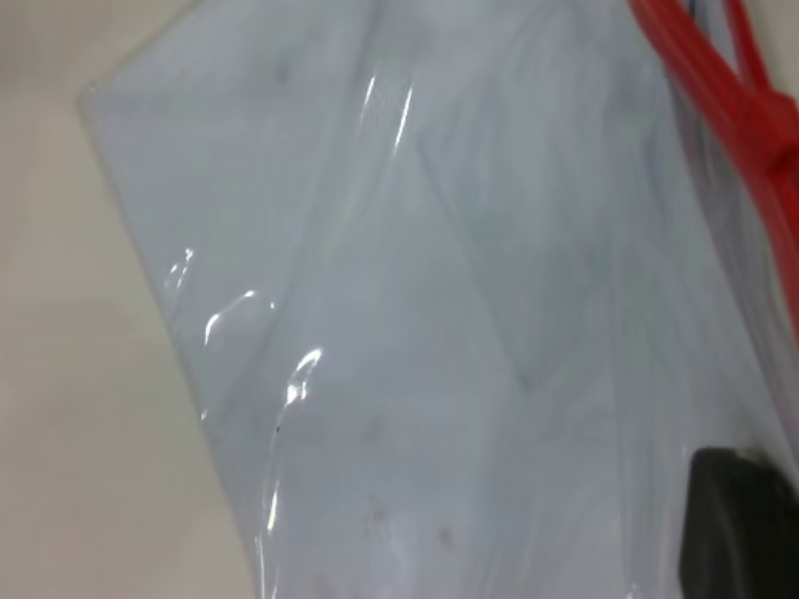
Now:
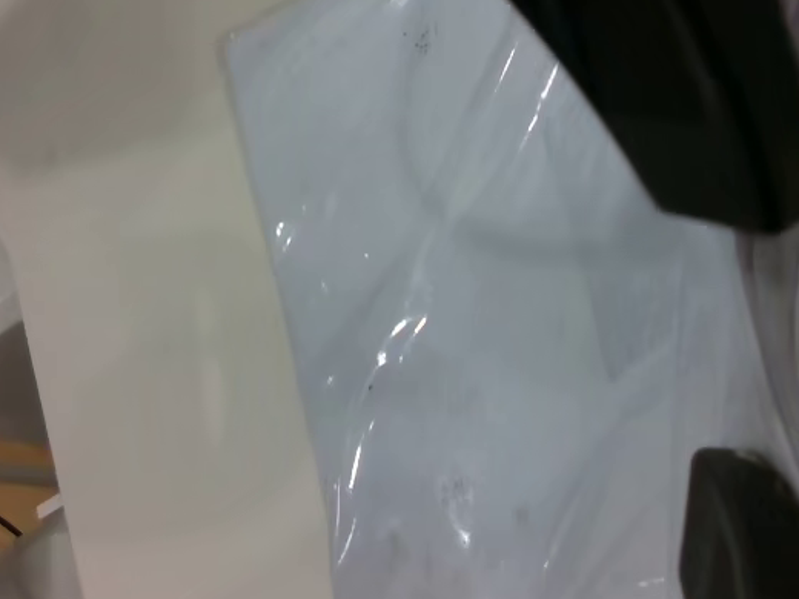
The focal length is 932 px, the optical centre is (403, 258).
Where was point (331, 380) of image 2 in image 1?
[239, 427]
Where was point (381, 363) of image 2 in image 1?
[289, 401]
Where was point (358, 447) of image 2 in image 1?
[274, 493]
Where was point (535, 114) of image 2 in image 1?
[402, 129]
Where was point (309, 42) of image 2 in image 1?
[171, 85]
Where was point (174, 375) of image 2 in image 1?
[78, 447]
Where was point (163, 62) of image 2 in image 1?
[27, 124]
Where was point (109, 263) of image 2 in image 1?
out of view
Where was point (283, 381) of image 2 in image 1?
[189, 437]
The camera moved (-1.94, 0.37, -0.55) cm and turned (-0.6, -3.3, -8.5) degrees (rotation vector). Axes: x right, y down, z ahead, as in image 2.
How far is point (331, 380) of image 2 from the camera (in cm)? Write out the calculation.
In image 1: (239, 427)
Lens distortion: small
Without the rotation = (239, 427) rotated by (0.6, 3.3, 8.5) degrees = (272, 394)
Parallax in x = 272 - 331 = -59 px
Pixels from centre = 272 - 403 = -131 px
Depth = (focal length * move right - pixels from centre * move ahead) / parallax = (932 * (-1.94) - (-131) * (-0.55)) / (-59) = (-1808.08 - 72.05) / (-59) = -1880.13 / (-59) = 31.9 cm
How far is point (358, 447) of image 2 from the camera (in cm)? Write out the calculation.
In image 1: (274, 493)
Lens distortion: small
Without the rotation = (274, 493) rotated by (0.6, 3.3, 8.5) degrees = (296, 464)
Parallax in x = 296 - 358 = -62 px
Pixels from centre = 296 - 403 = -107 px
Depth = (focal length * move right - pixels from centre * move ahead) / parallax = (932 * (-1.94) - (-107) * (-0.55)) / (-62) = (-1808.08 - 58.85) / (-62) = -1866.93 / (-62) = 30.1 cm
